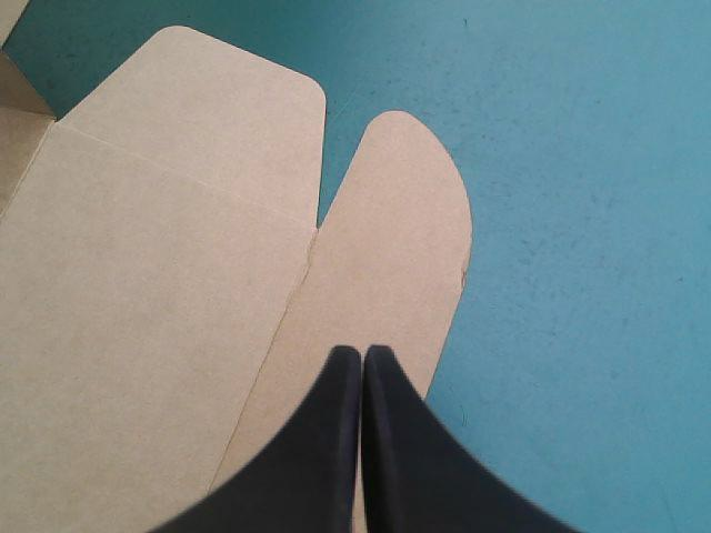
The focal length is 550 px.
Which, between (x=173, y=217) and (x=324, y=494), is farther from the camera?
(x=173, y=217)

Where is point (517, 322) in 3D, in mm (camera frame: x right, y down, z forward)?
(99, 50, 336)

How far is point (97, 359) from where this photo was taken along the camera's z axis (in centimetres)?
33.4

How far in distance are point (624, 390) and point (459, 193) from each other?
15.2 cm

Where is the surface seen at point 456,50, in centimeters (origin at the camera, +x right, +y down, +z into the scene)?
(7.1, -13.2, 38.4)

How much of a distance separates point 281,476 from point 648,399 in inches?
12.31

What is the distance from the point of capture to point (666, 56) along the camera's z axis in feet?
1.22

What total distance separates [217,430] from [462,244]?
0.612 ft

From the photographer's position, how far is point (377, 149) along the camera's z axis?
0.37 meters

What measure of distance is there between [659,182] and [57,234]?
1.260 ft

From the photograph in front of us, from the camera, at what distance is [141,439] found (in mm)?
323

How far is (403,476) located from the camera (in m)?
0.07

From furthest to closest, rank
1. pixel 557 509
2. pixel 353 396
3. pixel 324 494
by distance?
pixel 557 509 → pixel 353 396 → pixel 324 494

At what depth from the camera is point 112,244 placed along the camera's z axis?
1.154 feet

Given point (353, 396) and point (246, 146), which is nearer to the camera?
point (353, 396)

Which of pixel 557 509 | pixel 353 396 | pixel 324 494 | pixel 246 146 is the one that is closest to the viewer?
pixel 324 494

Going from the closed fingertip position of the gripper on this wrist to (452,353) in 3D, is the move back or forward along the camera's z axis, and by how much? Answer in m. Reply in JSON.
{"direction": "forward", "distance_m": 0.211}

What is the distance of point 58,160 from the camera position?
36.7 cm

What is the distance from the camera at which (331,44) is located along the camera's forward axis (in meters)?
0.39

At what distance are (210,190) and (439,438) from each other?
307 mm

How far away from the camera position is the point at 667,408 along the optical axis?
318 mm

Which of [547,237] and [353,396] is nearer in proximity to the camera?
[353,396]

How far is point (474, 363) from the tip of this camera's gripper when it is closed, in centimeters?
22.5

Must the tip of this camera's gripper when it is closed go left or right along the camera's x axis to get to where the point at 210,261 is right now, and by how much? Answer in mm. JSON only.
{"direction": "left", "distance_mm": 93}

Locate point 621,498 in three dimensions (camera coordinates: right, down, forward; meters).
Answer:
(0.149, 0.143, 0.308)

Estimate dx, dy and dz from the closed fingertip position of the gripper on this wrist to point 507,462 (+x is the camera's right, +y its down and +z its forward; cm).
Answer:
(8.6, 9.5, 19.4)

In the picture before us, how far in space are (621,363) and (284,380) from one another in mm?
200
